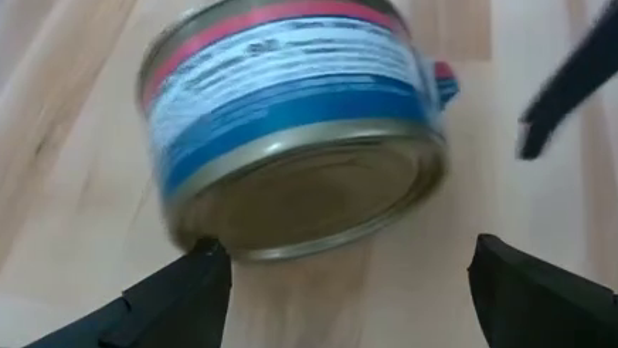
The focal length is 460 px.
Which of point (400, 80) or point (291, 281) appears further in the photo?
point (291, 281)

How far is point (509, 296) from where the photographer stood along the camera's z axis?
87 millimetres

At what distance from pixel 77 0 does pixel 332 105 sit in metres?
0.208

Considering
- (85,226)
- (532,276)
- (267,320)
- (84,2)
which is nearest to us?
(532,276)

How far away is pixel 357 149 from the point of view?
0.329ft

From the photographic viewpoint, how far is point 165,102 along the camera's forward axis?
0.110 meters

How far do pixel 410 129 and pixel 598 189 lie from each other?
0.359 feet

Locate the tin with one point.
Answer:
(295, 112)

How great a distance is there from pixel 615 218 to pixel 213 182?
147mm

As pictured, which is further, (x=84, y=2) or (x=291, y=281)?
(x=84, y=2)

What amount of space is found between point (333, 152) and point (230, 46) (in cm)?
3.4

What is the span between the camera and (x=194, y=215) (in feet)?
0.353

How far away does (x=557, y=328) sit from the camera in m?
0.074

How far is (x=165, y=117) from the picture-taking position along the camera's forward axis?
109 mm

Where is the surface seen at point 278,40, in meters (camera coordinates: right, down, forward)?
(-0.007, -0.029, 0.102)

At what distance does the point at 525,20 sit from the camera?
216mm

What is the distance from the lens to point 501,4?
0.222 meters

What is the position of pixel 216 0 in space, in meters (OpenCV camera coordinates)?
(-0.022, -0.041, 0.108)
